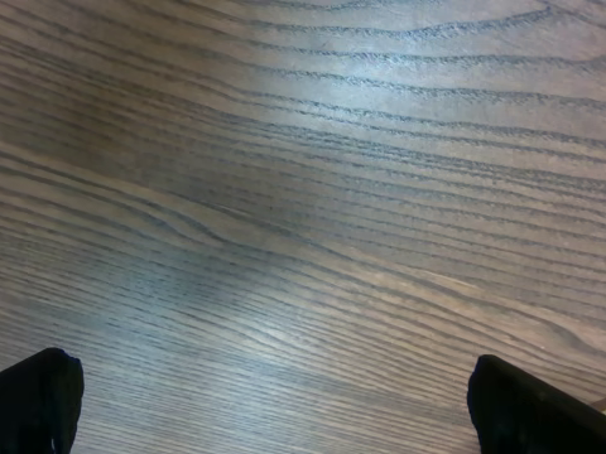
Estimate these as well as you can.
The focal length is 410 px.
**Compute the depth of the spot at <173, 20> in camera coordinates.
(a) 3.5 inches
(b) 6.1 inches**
b

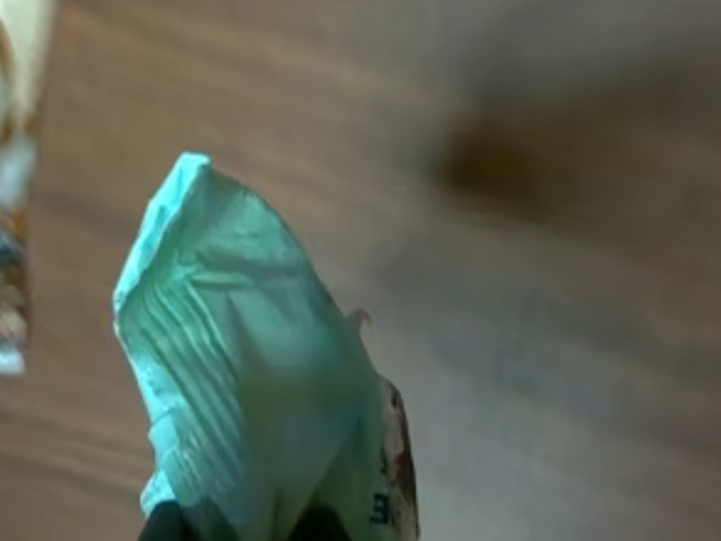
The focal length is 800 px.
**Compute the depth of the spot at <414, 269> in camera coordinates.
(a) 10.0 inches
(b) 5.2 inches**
a

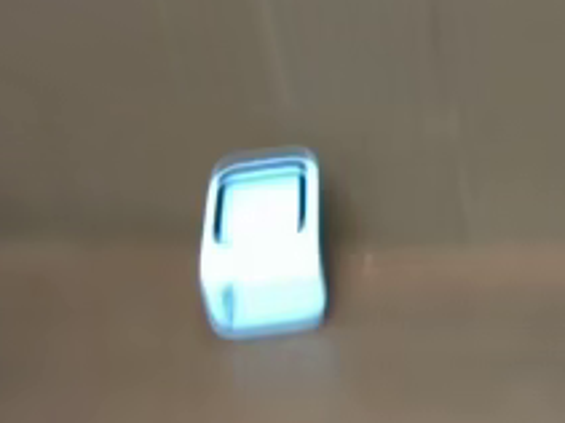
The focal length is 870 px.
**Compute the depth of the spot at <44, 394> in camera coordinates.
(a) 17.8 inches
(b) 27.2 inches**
b

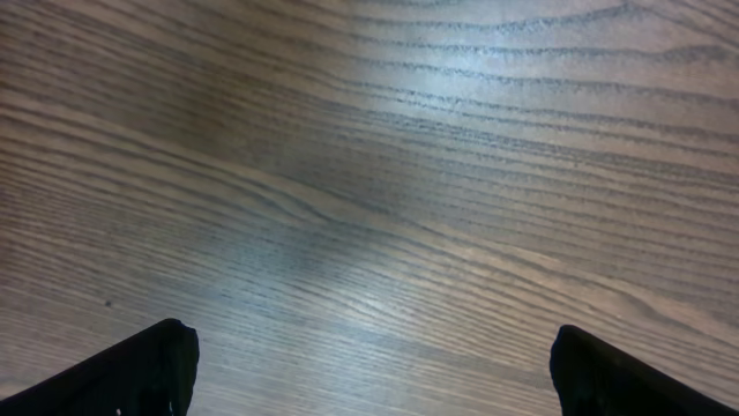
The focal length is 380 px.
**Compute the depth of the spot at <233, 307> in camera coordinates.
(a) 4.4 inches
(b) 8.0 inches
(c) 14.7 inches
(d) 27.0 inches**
b

